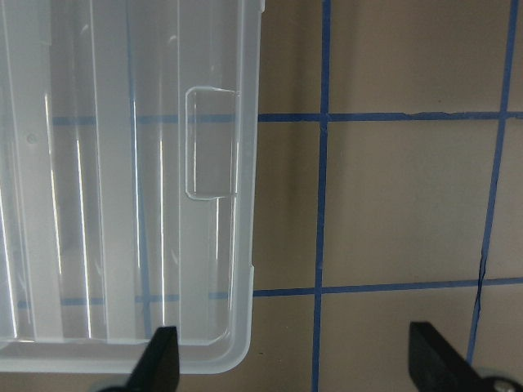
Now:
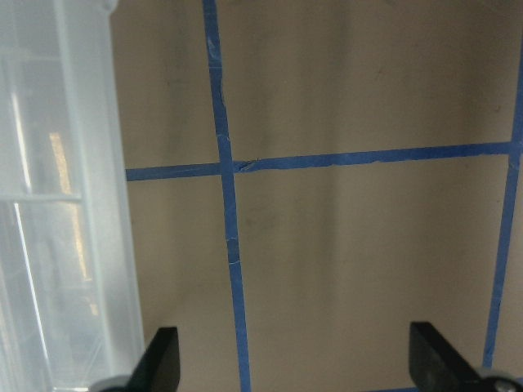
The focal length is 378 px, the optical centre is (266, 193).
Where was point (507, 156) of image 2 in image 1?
[318, 123]
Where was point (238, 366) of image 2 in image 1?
[139, 266]
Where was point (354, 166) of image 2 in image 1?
[217, 123]
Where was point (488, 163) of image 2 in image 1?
[306, 127]
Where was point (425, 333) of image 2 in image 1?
on the gripper
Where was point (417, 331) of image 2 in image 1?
on the gripper
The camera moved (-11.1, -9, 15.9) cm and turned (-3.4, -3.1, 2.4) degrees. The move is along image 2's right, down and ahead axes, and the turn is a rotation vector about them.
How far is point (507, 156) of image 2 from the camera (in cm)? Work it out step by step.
Match in image 1: (318, 123)
Lens distortion: small
Corrected for the turn = (318, 123) rotated by (3.4, 3.1, -2.4) degrees = (336, 96)
Parallax in x = 336 - 507 = -171 px
Pixels from centre = 336 - 266 = 70 px
Depth = (focal length × move right - pixels from centre × move ahead) / parallax = (378 × (-11.1) - 70 × 15.9) / (-171) = (-4195.8 - 1113) / (-171) = -5308.8 / (-171) = 31.0 cm
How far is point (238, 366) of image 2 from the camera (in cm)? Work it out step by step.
Match in image 1: (139, 266)
Lens distortion: small
Corrected for the turn = (139, 266) rotated by (3.4, 3.1, -2.4) degrees = (165, 247)
Parallax in y = 247 - 366 = -119 px
Pixels from centre = 247 - 193 = 54 px
Depth = (focal length × move down - pixels from centre × move ahead) / parallax = (378 × (-9) - 54 × 15.9) / (-119) = (-3402 - 858.6) / (-119) = -4260.6 / (-119) = 35.8 cm
